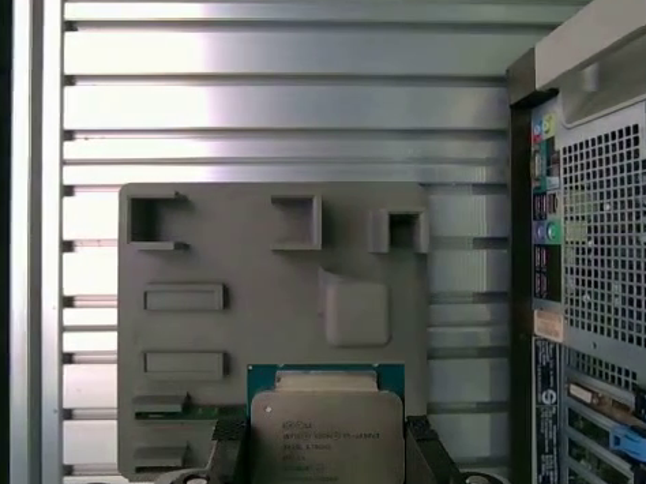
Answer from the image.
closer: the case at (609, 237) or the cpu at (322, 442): The cpu
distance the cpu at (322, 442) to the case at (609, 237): 22.5 cm
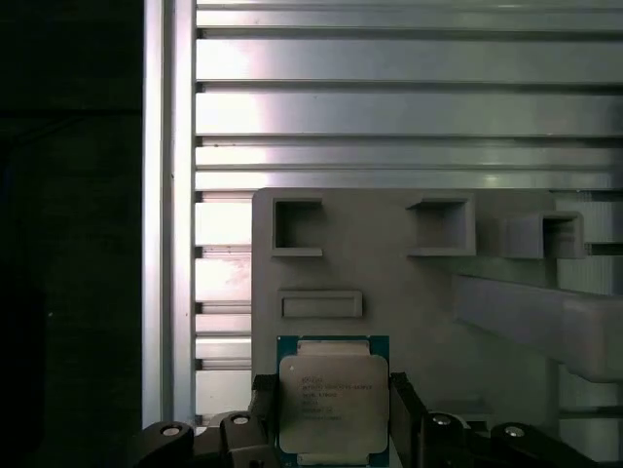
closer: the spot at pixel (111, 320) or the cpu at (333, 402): The cpu at (333, 402)
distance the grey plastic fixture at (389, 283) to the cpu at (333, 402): 13.5 cm
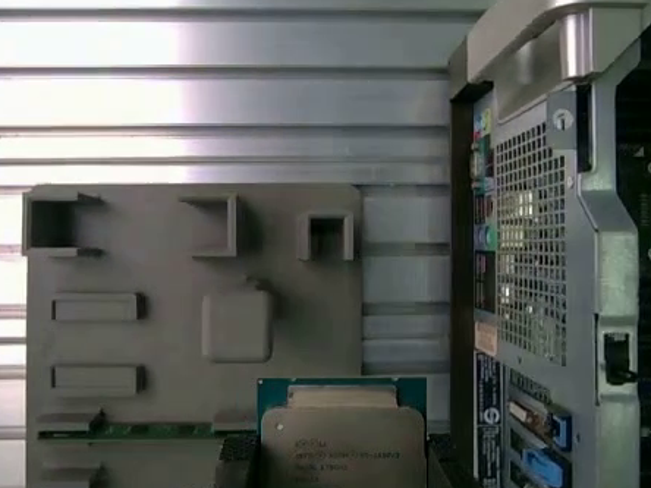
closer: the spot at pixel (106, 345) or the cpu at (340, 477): The cpu at (340, 477)
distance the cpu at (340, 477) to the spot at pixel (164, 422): 25.9 cm
